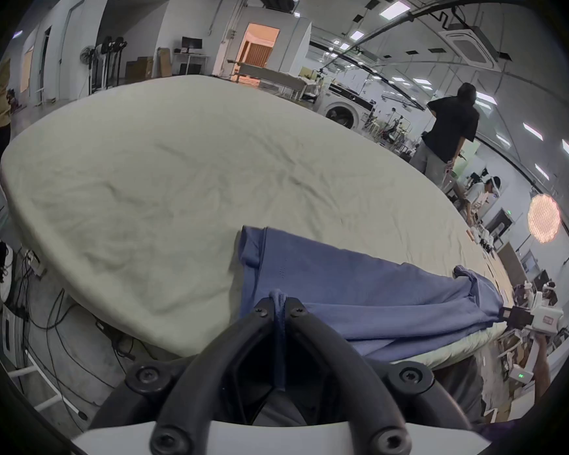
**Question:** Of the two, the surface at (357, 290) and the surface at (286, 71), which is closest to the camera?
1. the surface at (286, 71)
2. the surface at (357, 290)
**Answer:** 2

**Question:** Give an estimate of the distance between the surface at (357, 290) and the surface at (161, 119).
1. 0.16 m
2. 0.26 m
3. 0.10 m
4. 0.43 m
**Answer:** 4

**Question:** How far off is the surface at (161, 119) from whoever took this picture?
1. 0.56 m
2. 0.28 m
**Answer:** 2

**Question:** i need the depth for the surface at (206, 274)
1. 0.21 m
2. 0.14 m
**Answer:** 2

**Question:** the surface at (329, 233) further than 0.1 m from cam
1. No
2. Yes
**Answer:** 2

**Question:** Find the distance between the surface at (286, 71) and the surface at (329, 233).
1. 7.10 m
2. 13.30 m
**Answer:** 1

